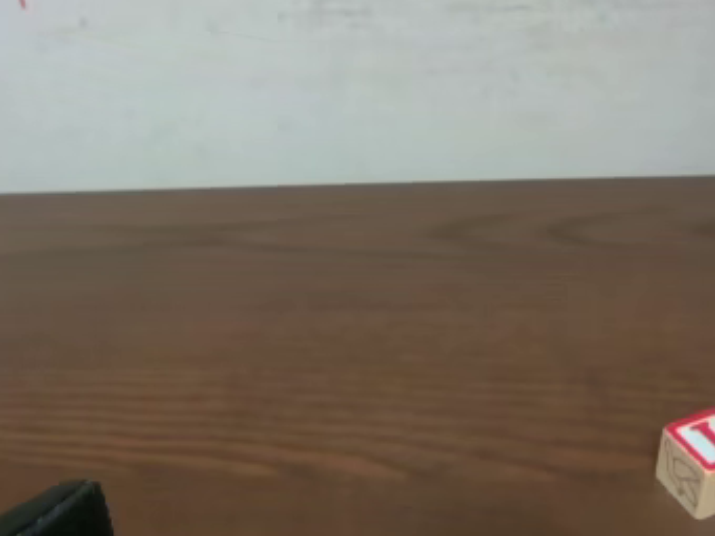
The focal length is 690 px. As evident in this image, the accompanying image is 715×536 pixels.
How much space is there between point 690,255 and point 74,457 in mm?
406

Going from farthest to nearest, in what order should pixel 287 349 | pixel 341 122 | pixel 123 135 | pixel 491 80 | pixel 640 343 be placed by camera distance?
pixel 123 135
pixel 341 122
pixel 491 80
pixel 287 349
pixel 640 343

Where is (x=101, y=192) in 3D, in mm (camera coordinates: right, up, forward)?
(-244, 73, 682)

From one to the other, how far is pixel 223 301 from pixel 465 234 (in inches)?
7.42

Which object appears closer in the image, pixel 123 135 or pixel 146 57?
pixel 146 57

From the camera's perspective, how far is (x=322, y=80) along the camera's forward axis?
2.069 feet

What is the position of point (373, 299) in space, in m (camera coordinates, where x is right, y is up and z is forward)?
(0.012, -0.021, 0.459)

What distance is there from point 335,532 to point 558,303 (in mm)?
212

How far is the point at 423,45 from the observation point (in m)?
0.60

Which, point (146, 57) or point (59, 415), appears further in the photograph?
point (146, 57)

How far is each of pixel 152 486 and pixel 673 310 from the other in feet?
1.03

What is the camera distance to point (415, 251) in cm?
51.2

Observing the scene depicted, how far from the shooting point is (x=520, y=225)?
0.53 metres

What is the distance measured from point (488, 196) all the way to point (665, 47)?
19.7 centimetres

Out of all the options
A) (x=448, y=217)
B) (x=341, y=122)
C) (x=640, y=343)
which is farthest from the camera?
(x=341, y=122)

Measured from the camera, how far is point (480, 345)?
401 millimetres

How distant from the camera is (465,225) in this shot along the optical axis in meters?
0.54

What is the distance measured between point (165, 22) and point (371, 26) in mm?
188

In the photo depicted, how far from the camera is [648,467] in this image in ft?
1.00

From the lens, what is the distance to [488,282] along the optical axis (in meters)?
0.46

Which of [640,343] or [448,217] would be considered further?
[448,217]

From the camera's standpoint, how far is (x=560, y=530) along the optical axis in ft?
0.93

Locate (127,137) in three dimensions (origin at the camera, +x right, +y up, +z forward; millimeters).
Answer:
(-223, 128, 693)
